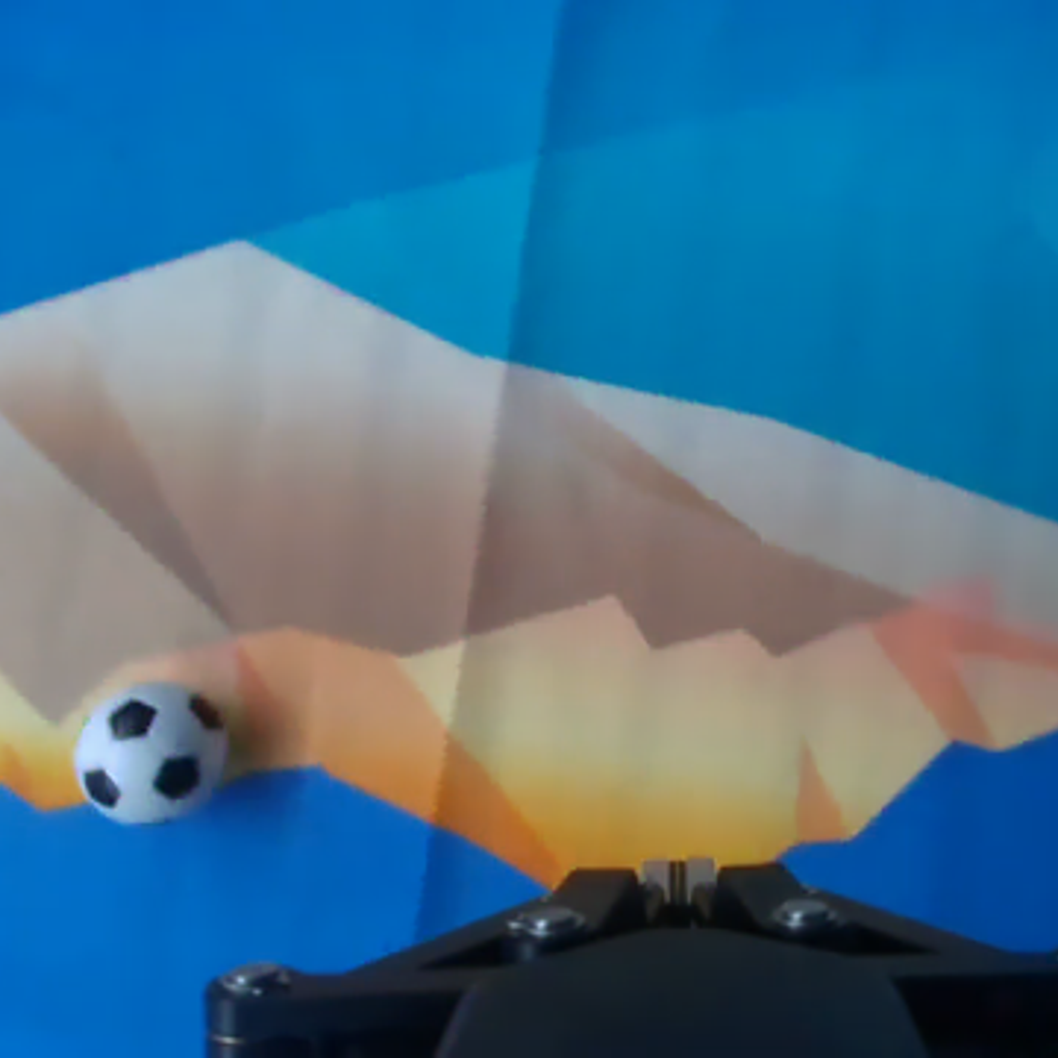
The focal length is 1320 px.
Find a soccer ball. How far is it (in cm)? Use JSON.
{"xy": [154, 739], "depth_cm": 32.0}
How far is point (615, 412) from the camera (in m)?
0.345
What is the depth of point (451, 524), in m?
0.347
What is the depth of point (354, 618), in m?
0.348
